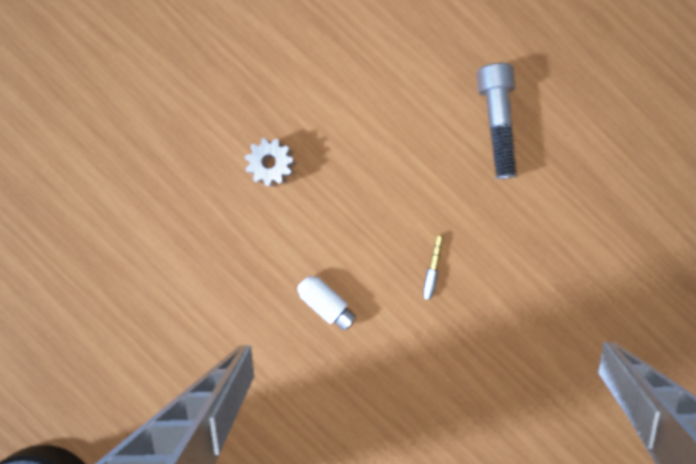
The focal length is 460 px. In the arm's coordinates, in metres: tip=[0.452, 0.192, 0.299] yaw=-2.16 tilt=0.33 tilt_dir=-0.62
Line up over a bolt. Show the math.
Bolt: pixel (499, 114)
Spot straight below the gripper: (403, 268)
Gap right in the image ≈ 0.078 m
Gap up in the image ≈ 0.129 m
Image right, in the arm's axes = (cos(yaw), sin(yaw)) = (cos(-2.16), sin(-2.16)) = (-0.556, -0.831)
Image up, in the arm's axes = (-sin(yaw), cos(yaw)) = (0.831, -0.556)
Move = gap right * image right + gap up * image up = 0.078 * (-0.556, -0.831) + 0.129 * (0.831, -0.556) = (0.064, -0.137) m
Target = tip + move = (0.452, 0.192) + (0.064, -0.137) = (0.516, 0.055) m
Length of the move = sqrt(0.064^2 + (-0.137)^2) = 0.151 m
Lined up before moving (within 0.02 m)? 0.151 >= 0.02, so no
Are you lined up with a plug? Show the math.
Plug: pixel (433, 268)
Spot straight below the gripper: (403, 268)
Gap right in the image ≈ 0.025 m
Gap up in the image ≈ 0.001 m
Image right, in the arm's axes = (cos(yaw), sin(yaw)) = (cos(-2.16), sin(-2.16)) = (-0.556, -0.831)
Image up, in the arm's axes = (-sin(yaw), cos(yaw)) = (0.831, -0.556)
Move = gap right * image right + gap up * image up = 0.025 * (-0.556, -0.831) + 0.001 * (0.831, -0.556) = (-0.013, -0.021) m
Target = tip + move = (0.452, 0.192) + (-0.013, -0.021) = (0.439, 0.171) m
Length of the move = sqrt((-0.013)^2 + (-0.021)^2) = 0.025 m
Lined up (within 0.02 m)? 0.025 >= 0.02, so no
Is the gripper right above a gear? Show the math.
Gear: pixel (263, 160)
Spot straight below the gripper: (403, 268)
Gap right in the image ≈ -0.116 m
Gap up in the image ≈ 0.091 m
Image right, in the arm's axes = (cos(yaw), sin(yaw)) = (cos(-2.16), sin(-2.16)) = (-0.556, -0.831)
Image up, in the arm's axes = (-sin(yaw), cos(yaw)) = (0.831, -0.556)
Move = gap right * image right + gap up * image up = -0.116 * (-0.556, -0.831) + 0.091 * (0.831, -0.556) = (0.140, 0.046) m
Target = tip + move = (0.452, 0.192) + (0.140, 0.046) = (0.592, 0.238) m
Length of the move = sqrt(0.140^2 + 0.046^2) = 0.147 m
Lined up (within 0.02 m)? 0.147 >= 0.02, so no
